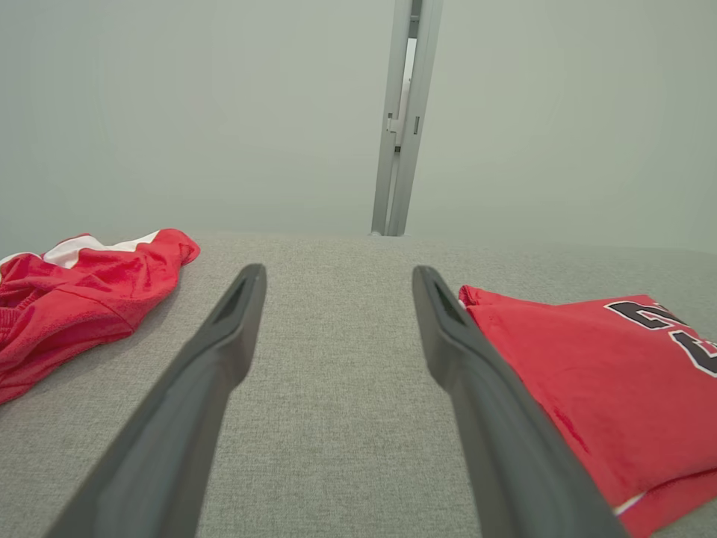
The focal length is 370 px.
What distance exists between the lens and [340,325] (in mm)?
325

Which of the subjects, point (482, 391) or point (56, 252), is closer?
point (482, 391)

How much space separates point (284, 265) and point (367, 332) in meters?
0.141

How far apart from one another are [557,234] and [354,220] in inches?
19.43

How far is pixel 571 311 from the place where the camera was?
12.47 inches

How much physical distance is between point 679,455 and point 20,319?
0.422 m

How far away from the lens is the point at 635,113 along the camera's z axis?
2.587ft

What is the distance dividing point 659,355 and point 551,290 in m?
0.147

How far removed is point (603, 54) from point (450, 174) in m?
0.363

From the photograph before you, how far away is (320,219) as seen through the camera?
32.82 inches

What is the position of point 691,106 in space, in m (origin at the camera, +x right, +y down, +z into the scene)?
(0.715, -0.348, 0.797)

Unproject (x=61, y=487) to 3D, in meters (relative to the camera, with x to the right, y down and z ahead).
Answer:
(-0.166, 0.124, 0.189)

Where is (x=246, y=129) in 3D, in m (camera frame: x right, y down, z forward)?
(-0.229, -0.286, 0.719)

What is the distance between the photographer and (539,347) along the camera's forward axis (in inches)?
10.53

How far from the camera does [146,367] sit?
26.4cm

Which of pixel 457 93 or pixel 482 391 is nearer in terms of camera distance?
pixel 482 391

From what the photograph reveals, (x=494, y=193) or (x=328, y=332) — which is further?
(x=494, y=193)

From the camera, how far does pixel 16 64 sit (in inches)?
23.72

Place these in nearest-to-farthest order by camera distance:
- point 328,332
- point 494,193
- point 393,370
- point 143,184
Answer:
point 393,370
point 328,332
point 143,184
point 494,193

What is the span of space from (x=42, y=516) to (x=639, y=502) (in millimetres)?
328

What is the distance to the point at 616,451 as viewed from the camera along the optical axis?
0.220 meters

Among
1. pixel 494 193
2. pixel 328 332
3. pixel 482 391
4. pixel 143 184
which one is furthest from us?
pixel 494 193

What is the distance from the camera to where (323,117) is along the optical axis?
729 mm
